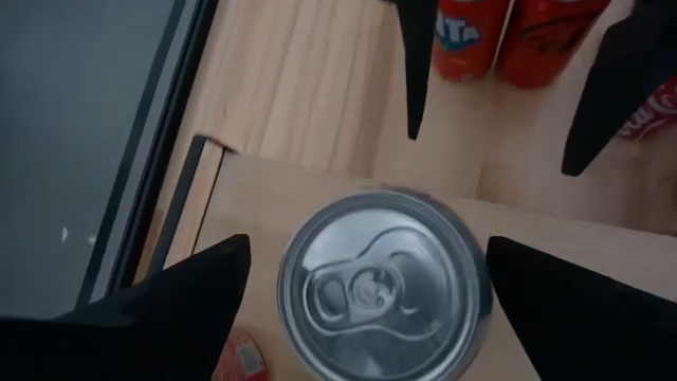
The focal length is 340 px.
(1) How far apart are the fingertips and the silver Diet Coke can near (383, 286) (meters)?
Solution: 0.02
